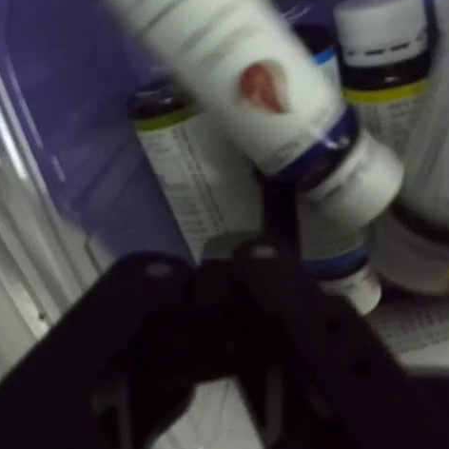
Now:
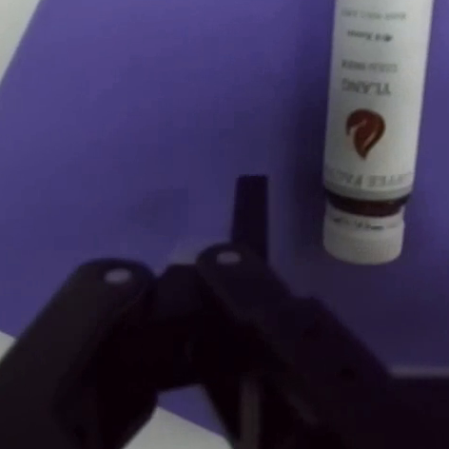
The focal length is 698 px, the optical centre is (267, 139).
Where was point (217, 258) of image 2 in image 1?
on the gripper
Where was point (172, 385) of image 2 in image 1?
on the gripper
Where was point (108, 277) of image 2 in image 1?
on the gripper
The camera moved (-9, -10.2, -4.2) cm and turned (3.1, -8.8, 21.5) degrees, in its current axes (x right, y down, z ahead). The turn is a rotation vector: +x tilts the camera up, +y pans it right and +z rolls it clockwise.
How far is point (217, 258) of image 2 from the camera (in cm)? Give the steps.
Match in image 1: it moves with the camera, so can't triangulate
Estimated depth ≈ 12.2 cm
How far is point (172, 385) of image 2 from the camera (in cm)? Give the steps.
Match in image 1: it moves with the camera, so can't triangulate
Estimated depth ≈ 11.9 cm
